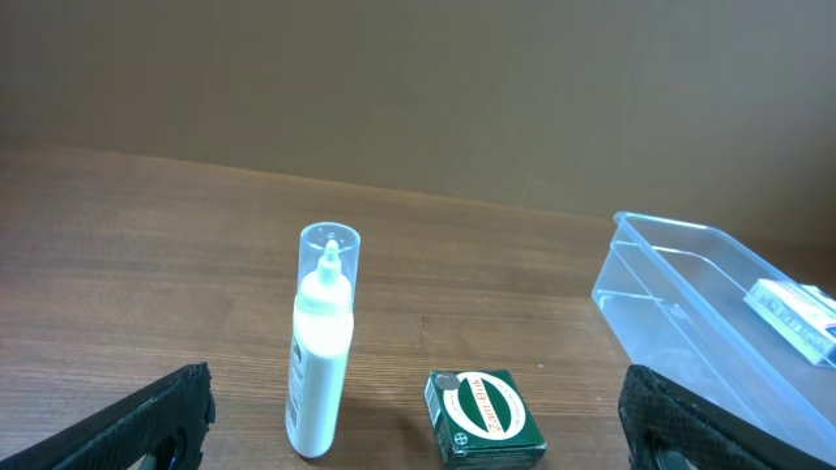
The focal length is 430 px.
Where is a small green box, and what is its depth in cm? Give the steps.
Position in the image: (489, 436)
Edges: (432, 420), (532, 418)
Size in pixels = sqrt((532 - 432)**2 + (420 - 418)**2) = 100 px
Physical size ~ 6.6 cm
Depth = focal length * physical size / size in pixels = 430 * 6.6 / 100 = 28.4 cm
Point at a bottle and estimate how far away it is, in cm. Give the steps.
Position in the image: (329, 248)
Edges: (293, 337), (351, 342)
Size in pixels = sqrt((351 - 293)**2 + (342 - 337)**2) = 58 px
Physical size ~ 2.8 cm
Depth = focal length * physical size / size in pixels = 430 * 2.8 / 58 = 20.8 cm
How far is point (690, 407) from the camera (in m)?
0.07
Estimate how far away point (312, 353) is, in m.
0.21
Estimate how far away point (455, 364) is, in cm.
34.6
